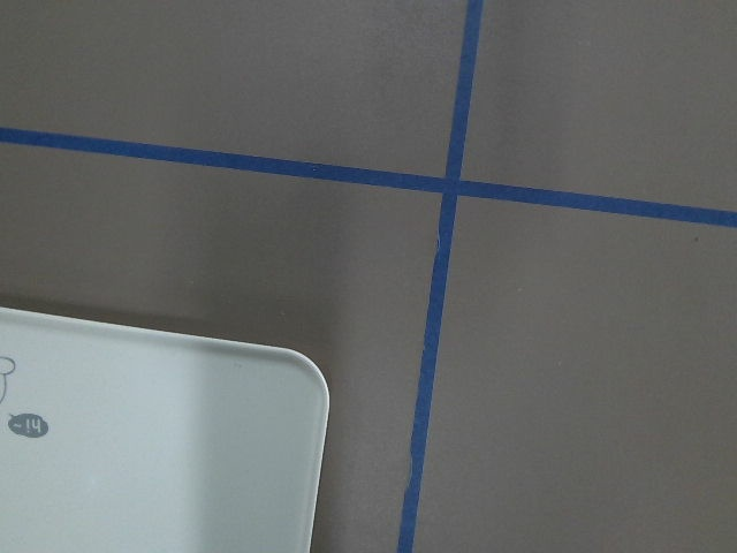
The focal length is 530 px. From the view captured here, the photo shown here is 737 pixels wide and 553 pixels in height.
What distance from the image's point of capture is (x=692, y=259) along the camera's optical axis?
350 millimetres

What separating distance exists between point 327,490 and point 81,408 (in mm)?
177

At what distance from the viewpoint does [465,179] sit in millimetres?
354

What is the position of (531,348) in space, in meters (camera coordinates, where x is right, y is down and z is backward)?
(0.108, 0.049, -0.354)

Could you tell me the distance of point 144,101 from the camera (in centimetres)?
36.0

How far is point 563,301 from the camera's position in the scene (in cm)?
35.3

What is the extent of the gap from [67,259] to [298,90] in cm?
19.6

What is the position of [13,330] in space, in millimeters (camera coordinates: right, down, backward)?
(-243, 38, -362)

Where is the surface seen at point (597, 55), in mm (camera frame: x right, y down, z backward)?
(151, -144, -350)

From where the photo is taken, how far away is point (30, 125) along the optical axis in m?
0.362

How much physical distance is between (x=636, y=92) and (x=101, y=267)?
1.236ft

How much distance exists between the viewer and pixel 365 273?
357 millimetres

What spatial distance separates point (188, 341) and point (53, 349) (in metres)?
0.093

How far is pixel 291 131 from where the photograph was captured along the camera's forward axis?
1.171 ft

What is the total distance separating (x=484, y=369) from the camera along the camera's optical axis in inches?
14.00

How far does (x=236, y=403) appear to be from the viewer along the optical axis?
358mm

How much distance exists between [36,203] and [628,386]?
0.419m

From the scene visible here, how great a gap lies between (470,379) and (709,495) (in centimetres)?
17.8
